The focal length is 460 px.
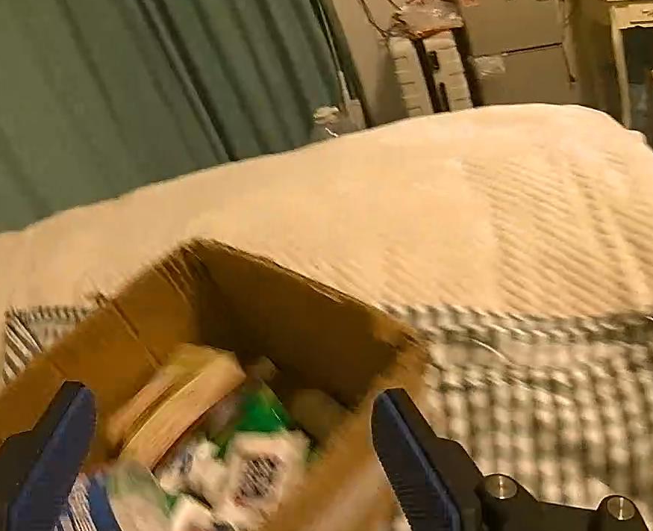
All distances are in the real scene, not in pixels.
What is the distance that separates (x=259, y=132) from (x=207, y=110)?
0.31m

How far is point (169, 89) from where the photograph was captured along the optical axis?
7.020ft

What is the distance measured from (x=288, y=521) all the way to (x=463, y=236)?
336mm

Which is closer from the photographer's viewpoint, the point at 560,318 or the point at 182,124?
the point at 560,318

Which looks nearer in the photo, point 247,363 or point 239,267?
point 239,267

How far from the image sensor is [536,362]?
0.34m

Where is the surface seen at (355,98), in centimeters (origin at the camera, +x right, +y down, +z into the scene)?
(16.8, -82.9, 220.3)

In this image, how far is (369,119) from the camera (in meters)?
2.24

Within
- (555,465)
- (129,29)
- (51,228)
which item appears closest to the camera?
(555,465)

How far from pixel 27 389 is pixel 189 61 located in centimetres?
228.0

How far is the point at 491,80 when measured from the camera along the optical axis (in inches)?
64.81

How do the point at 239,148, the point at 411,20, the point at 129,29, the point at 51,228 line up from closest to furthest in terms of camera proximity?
1. the point at 51,228
2. the point at 411,20
3. the point at 129,29
4. the point at 239,148

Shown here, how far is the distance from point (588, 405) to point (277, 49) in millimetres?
2219

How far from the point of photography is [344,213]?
0.51 m

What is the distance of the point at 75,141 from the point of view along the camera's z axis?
4.838 ft

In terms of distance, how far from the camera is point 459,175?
1.629ft

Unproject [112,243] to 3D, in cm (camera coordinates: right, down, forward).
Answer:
(-31.9, -3.3, 63.7)

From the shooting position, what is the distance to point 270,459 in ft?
0.90

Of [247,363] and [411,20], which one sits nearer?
[247,363]

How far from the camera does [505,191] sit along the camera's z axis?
455 millimetres

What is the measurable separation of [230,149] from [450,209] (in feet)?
7.14

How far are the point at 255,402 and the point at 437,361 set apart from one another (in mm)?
150

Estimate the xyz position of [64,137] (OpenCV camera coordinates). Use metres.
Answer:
(-0.925, -0.472, 1.418)
